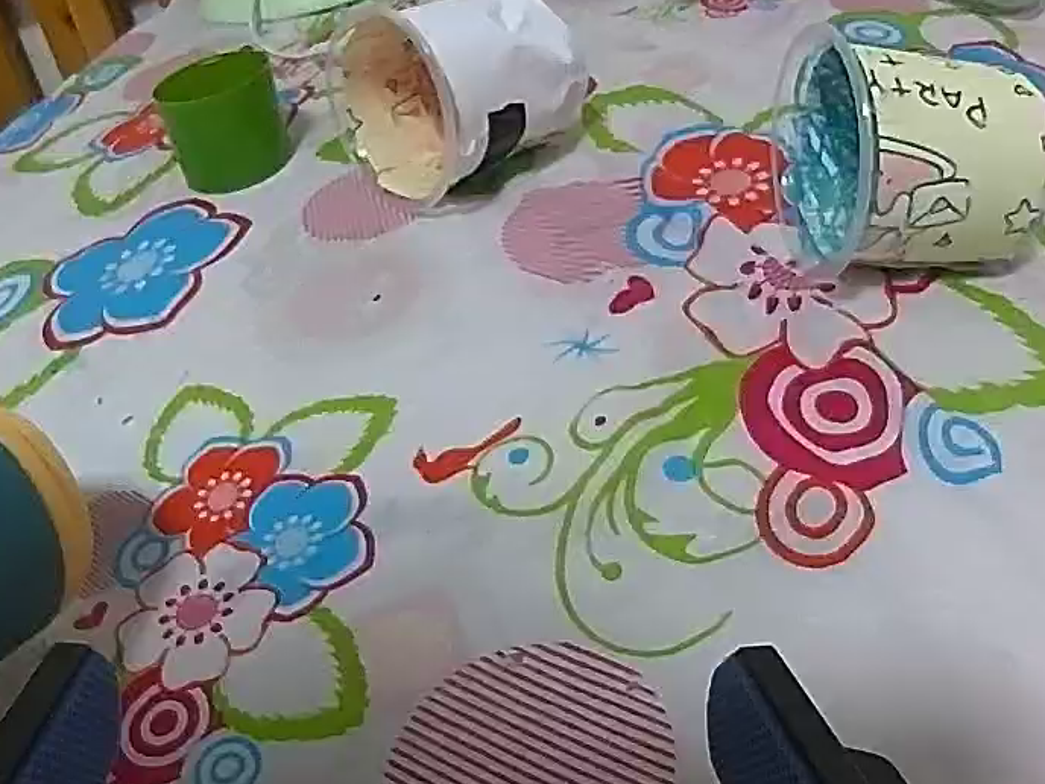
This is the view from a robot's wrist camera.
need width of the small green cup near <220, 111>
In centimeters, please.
4.8cm
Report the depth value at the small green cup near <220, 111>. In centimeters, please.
36.1cm
